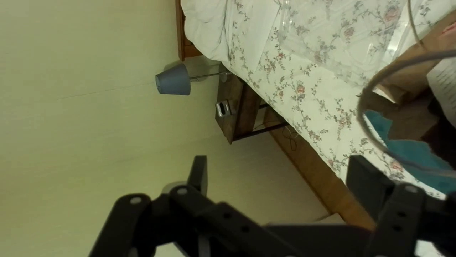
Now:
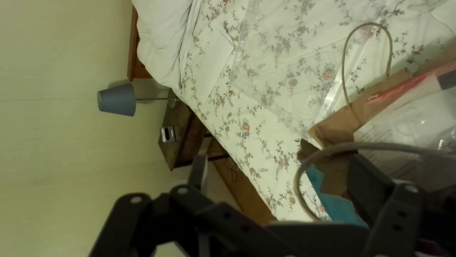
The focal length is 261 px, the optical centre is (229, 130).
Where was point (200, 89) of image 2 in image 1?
[249, 57]
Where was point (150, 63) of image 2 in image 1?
[197, 39]
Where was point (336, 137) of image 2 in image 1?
[405, 82]
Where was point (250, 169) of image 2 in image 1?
[309, 132]
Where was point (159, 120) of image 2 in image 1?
[214, 96]
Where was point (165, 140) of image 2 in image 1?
[221, 115]
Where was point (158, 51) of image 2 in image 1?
[204, 26]
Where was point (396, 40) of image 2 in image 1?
out of view
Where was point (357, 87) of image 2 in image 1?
[430, 23]
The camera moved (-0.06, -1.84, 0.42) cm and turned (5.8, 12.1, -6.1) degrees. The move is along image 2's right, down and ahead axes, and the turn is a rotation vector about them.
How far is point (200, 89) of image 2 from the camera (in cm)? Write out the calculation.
In image 1: (249, 57)
Lens distortion: small
With the camera's turn undone = (249, 57) rotated by (-5.8, -12.1, 6.1) degrees = (200, 84)
Disparity in y = 84 - 89 = -5 px, too small to triangulate
Estimated depth ≈ 104.3 cm
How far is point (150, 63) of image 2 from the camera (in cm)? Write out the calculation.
In image 1: (197, 39)
Lens distortion: small
With the camera's turn undone = (197, 39) rotated by (-5.8, -12.1, 6.1) degrees = (150, 59)
Disparity in y = 59 - 63 = -4 px, too small to triangulate
Estimated depth ≈ 121.7 cm
